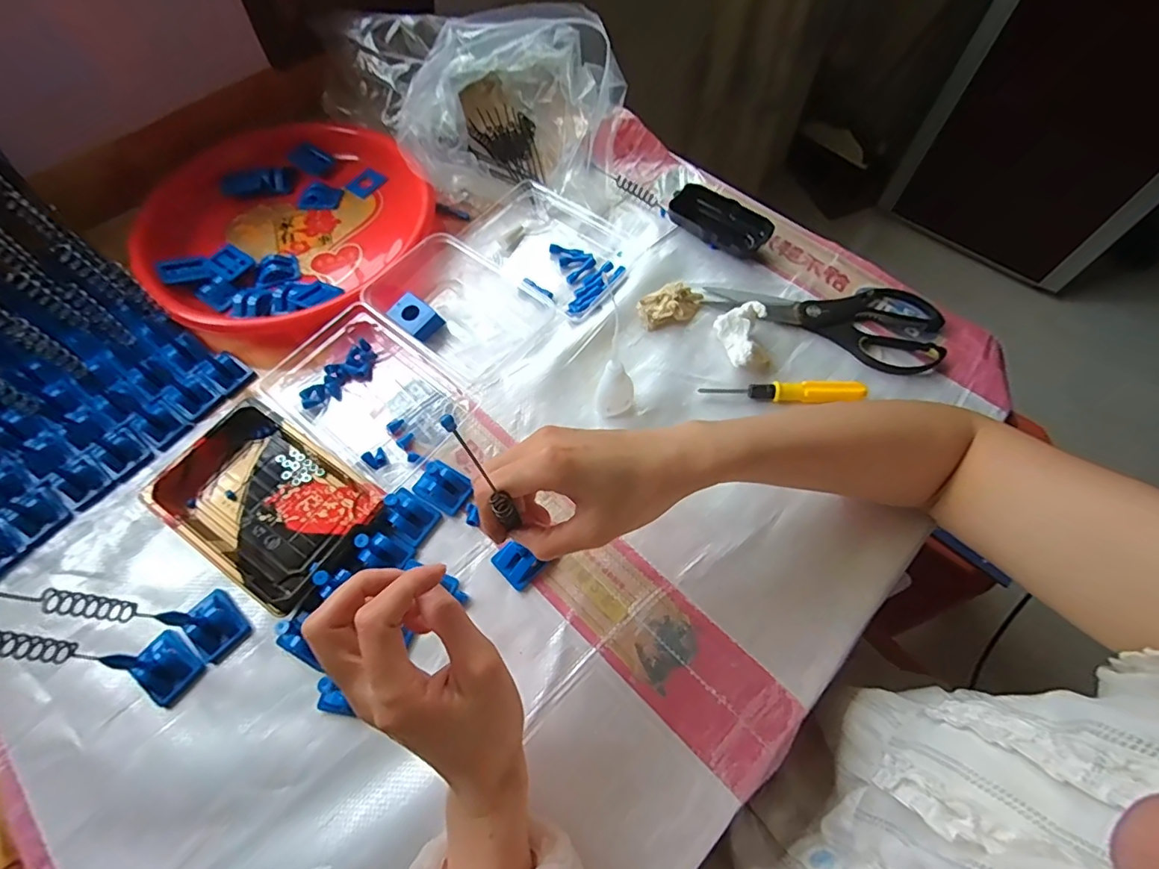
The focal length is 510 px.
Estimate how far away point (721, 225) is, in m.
0.532
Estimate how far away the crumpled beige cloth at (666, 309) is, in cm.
49.6
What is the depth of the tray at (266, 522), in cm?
40.6
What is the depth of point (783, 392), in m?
0.446
